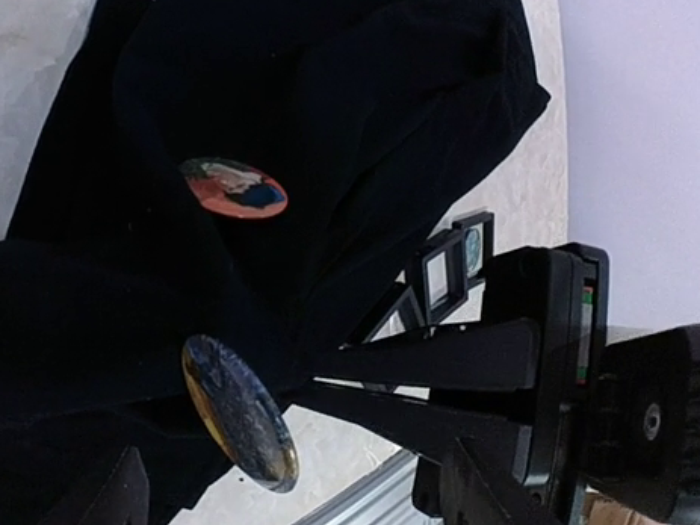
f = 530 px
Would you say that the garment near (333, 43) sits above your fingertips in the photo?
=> Yes.
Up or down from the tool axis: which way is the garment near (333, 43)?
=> Up.
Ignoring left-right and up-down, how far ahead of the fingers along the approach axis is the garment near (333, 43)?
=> About 28.5 centimeters.
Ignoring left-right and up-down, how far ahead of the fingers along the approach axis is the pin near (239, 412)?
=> About 1.8 centimeters.
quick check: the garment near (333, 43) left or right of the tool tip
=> Right.
